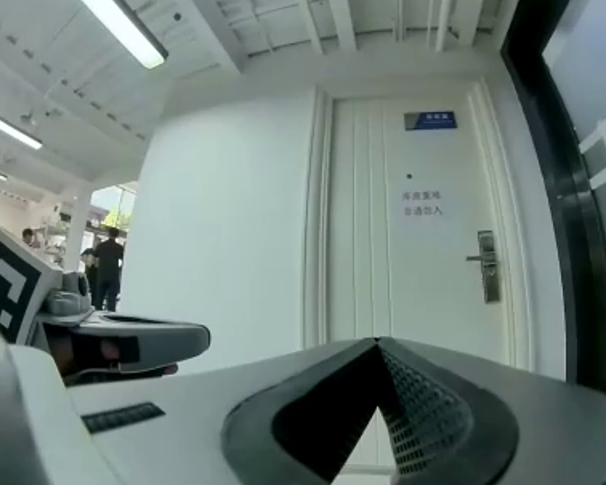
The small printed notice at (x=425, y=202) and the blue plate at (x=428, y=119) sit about 50.1 cm from each other.
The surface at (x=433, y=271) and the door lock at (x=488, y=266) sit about 25.2 cm from each other.
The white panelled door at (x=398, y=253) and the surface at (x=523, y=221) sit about 61.2 cm from each other.
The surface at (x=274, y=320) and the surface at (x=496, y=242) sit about 109.4 cm from each other.
